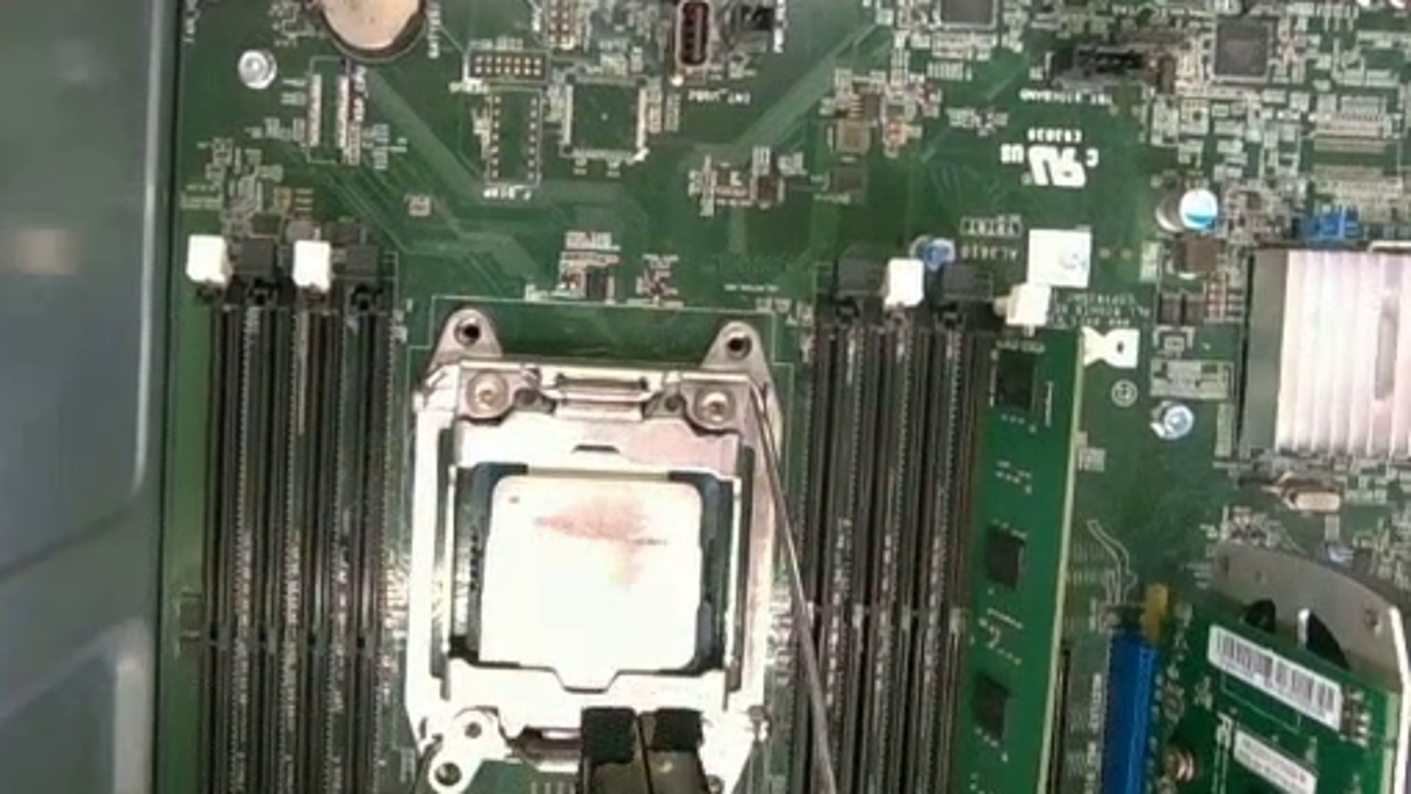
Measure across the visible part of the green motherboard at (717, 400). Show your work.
Real size ≈ 22.7 cm
Endpoints: (170, 390), (1274, 411)
Apparent size = √((1274 − 170)² + (411 − 390)²) = 1104 px
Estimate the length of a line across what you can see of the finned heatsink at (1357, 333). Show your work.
Real size ≈ 4.2 cm
Endpoints: (1357, 253), (1357, 457)
Apparent size = 457 − 253 = 204 px
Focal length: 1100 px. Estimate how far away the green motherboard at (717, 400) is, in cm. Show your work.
Depth = focal length × real size / apparent size = 1100 × 22.7 / 1104 = 22.6 cm
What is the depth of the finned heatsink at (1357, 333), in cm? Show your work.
Depth = focal length × real size / apparent size = 1100 × 4.2 / 204 = 22.6 cm
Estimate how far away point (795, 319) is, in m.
0.23
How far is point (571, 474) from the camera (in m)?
0.22
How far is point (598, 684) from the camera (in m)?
0.23
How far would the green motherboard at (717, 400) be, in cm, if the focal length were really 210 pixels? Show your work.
Depth = focal length × real size / apparent size = 210 × 22.7 / 1104 = 4.3 cm
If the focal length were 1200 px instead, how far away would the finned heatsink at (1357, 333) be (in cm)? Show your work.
Depth = focal length × real size / apparent size = 1200 × 4.2 / 204 = 24.7 cm
